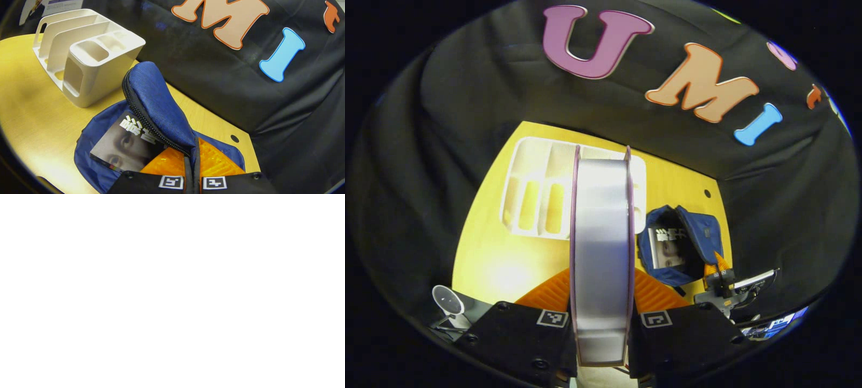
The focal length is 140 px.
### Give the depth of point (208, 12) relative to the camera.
45cm.

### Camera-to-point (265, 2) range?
33cm.

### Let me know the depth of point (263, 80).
53cm.

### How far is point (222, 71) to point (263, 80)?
21cm.

